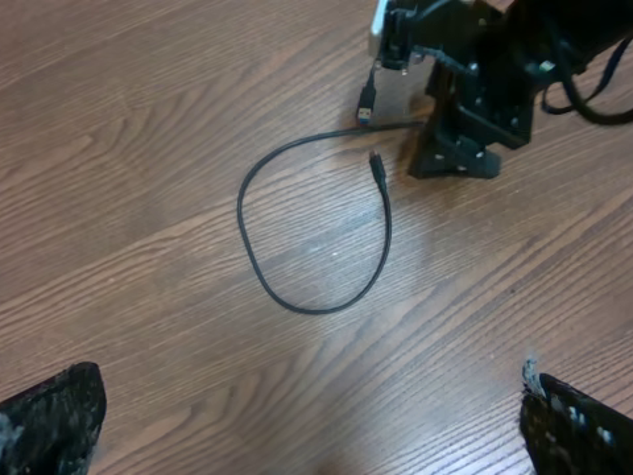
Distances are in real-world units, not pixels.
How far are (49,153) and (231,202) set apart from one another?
0.19m

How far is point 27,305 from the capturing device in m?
0.41

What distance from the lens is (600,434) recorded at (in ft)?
0.23

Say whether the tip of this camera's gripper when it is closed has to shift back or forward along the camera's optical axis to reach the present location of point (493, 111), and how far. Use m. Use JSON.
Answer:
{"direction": "forward", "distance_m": 0.202}

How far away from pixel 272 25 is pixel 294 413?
1.274 feet

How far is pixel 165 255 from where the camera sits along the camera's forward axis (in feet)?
1.35

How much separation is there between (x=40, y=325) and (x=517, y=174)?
484 mm

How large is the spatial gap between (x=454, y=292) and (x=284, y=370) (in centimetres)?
17.6

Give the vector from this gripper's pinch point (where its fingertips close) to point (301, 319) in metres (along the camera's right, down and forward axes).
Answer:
(-0.014, 0.044, 0.308)

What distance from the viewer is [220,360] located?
398 millimetres

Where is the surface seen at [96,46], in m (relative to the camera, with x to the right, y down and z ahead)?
(-0.229, -0.199, 0.445)

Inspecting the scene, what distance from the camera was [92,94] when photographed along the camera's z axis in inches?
17.21

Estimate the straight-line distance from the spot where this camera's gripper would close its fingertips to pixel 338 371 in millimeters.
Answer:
316

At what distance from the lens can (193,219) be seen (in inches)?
16.43

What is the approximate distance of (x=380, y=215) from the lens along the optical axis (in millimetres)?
418

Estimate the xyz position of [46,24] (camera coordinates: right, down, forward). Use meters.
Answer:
(-0.284, -0.224, 0.449)

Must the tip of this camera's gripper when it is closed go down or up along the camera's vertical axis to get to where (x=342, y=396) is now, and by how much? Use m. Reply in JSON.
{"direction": "down", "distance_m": 0.112}

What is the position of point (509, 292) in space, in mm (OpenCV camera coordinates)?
(185, 52, 408)

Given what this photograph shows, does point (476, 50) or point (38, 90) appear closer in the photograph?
point (476, 50)

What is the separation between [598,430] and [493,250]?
36.7cm

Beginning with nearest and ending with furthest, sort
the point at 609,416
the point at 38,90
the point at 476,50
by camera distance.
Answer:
the point at 609,416 < the point at 476,50 < the point at 38,90

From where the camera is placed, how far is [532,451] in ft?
0.30

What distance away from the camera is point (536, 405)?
89mm

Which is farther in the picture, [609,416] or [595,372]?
[595,372]

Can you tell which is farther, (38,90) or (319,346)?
(38,90)

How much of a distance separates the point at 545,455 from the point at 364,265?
32.6 centimetres

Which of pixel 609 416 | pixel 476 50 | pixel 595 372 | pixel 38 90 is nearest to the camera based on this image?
pixel 609 416
